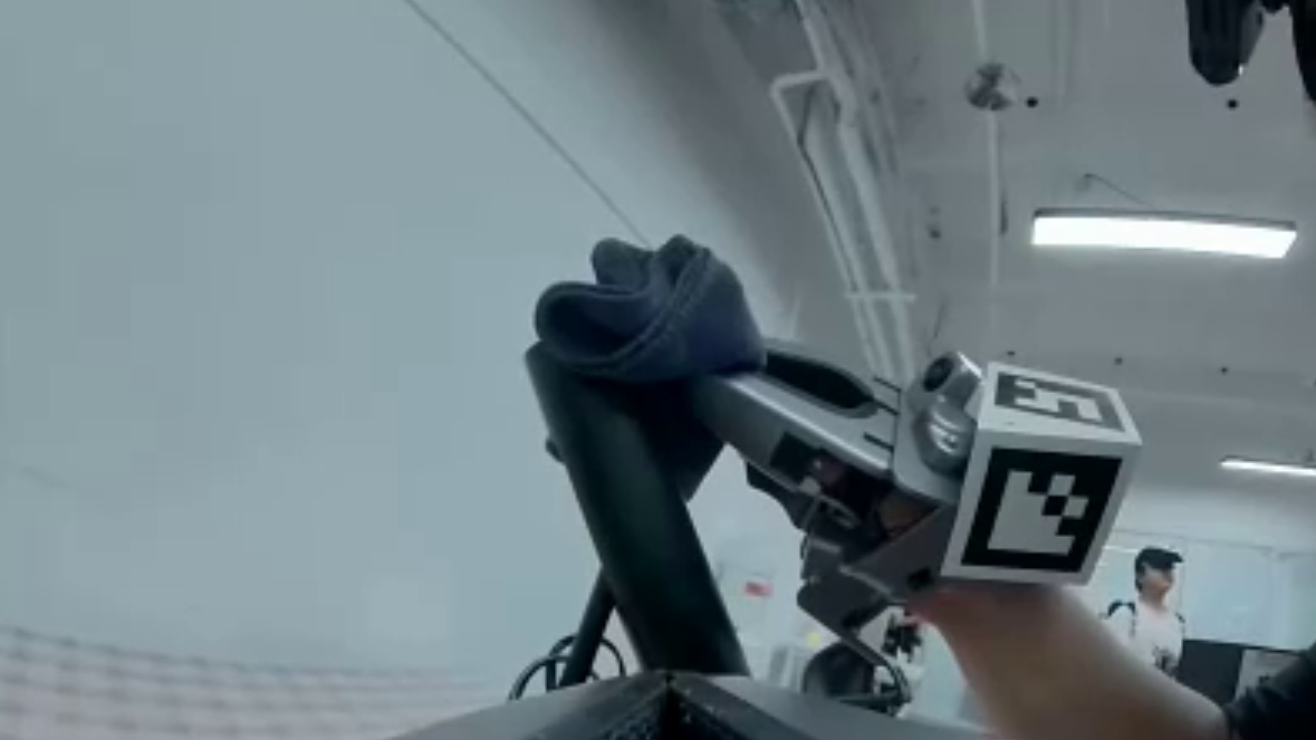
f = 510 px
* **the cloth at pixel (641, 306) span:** 3.5 in.
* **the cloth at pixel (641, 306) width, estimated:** 2.3 in.
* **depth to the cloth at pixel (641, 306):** 7.8 in.
